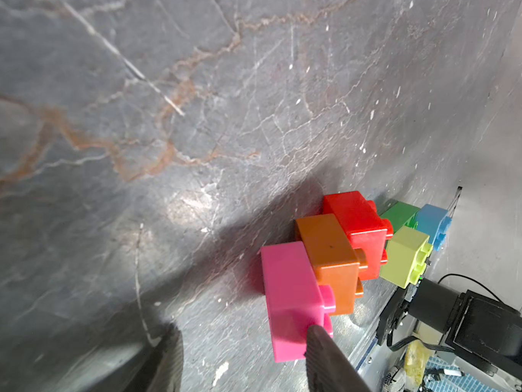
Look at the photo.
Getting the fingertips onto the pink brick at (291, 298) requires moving 1.7 cm to the right, 1.8 cm up and 0.4 cm forward.
